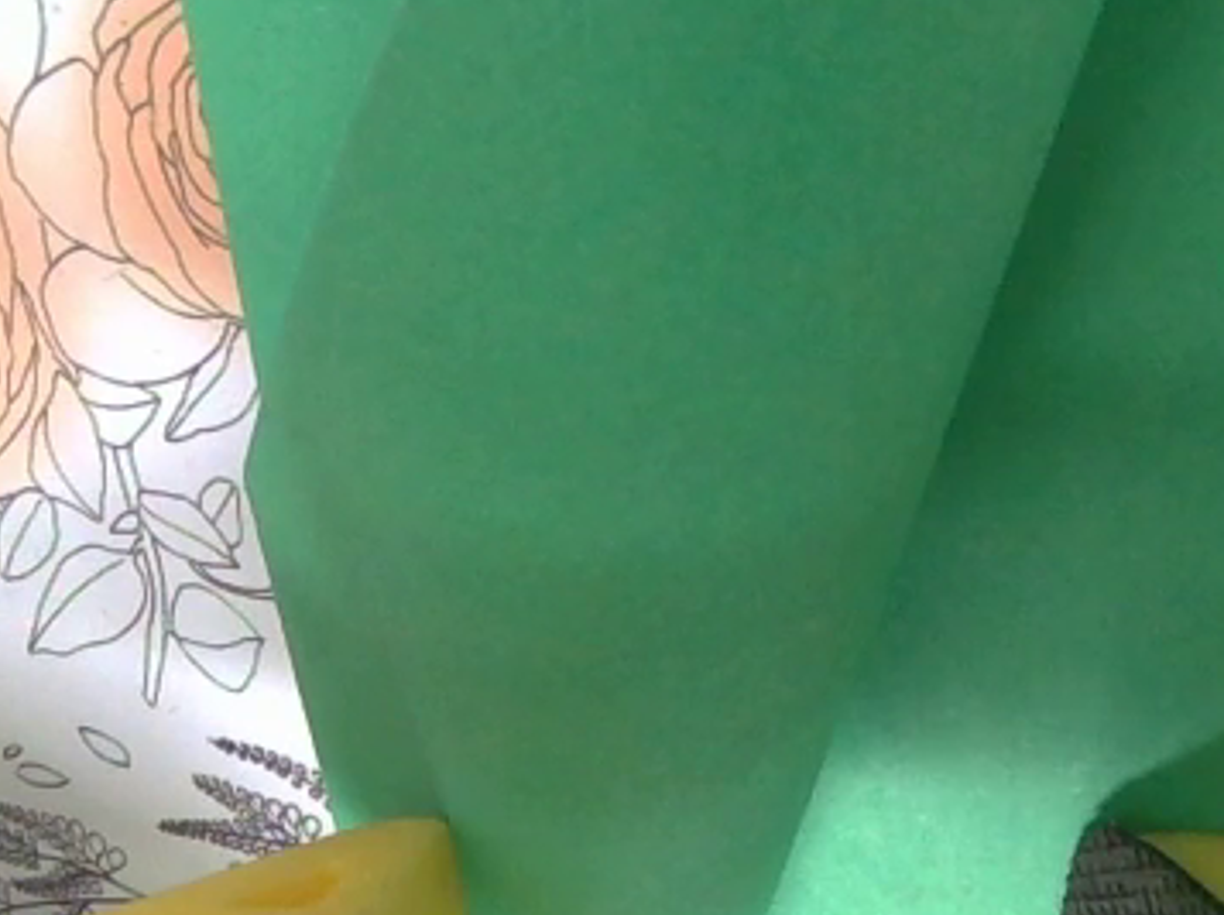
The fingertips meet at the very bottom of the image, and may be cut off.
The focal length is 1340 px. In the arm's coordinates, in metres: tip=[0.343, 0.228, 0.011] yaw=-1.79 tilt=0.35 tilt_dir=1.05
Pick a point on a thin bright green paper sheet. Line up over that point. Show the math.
Thin bright green paper sheet: pixel (1026, 155)
Going straight down, the gripper lands at: (810, 862)
Gap right in the image ≈ 0.013 m
Gap up in the image ≈ 0.051 m
Image right, in the arm's axes = (cos(yaw), sin(yaw)) = (cos(-1.79), sin(-1.79)) = (-0.217, -0.976)
Image up, in the arm's axes = (-sin(yaw), cos(yaw)) = (0.976, -0.217)
Move = gap right × image right + gap up × image up = 0.013 × (-0.217, -0.976) + 0.051 × (0.976, -0.217) = (0.047, -0.024) m
New position = tip + move = (0.343, 0.228) + (0.047, -0.024) = (0.390, 0.204) m
Length of the move = √(0.047² + (-0.024)²) = 0.053 m
Lined up to begin with (within 0.02 m)? 0.053 ≥ 0.02, so no
